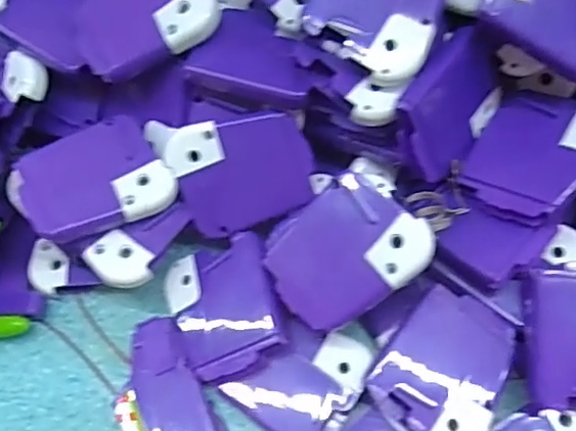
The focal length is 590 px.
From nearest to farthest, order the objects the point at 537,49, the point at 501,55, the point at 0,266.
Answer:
the point at 537,49 < the point at 501,55 < the point at 0,266

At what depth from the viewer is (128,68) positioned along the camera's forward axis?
0.873 ft

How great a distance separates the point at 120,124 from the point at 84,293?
8.6 cm

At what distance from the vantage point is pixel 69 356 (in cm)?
28.1

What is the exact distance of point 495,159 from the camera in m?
0.253

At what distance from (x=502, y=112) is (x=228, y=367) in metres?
0.168

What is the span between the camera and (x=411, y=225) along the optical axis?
237 millimetres

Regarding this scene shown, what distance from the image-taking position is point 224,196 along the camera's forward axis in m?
0.271

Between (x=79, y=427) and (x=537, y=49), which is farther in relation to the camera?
(x=79, y=427)

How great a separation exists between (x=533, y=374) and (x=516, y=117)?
11.2 centimetres

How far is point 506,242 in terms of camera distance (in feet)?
0.790

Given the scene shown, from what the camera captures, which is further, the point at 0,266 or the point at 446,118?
the point at 0,266

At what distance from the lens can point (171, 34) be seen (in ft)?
0.843

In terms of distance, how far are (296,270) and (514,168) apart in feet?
0.336

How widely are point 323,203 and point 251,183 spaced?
38 millimetres

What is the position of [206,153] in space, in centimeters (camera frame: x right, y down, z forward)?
(-3.7, -2.8, 26.6)

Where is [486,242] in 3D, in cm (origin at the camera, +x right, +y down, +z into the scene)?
(8.3, 1.1, 24.4)

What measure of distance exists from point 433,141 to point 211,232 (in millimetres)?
108

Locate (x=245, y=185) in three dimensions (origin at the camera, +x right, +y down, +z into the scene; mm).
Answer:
(-20, -14, 270)

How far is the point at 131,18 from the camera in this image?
264 mm

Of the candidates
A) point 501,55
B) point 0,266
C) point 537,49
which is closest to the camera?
point 537,49

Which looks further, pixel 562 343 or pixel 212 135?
pixel 212 135

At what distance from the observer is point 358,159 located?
10.88 inches
